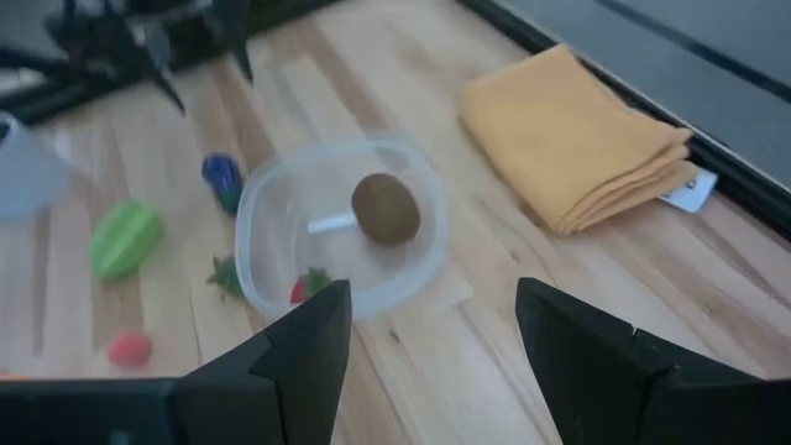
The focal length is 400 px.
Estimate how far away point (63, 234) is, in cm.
43.0
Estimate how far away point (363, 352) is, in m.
0.308
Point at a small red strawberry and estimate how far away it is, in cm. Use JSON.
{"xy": [314, 278], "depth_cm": 33.0}
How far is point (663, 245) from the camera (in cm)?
32.1
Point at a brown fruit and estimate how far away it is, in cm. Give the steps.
Pixel: (383, 202)
Edge pixels: (368, 176), (401, 242)
Span in the image = √((401 − 368)² + (242 − 176)²) = 74 px
True span ≈ 6.4 cm
Distance = focal length × true span / span in the image = 400 × 6.4 / 74 = 34.6 cm
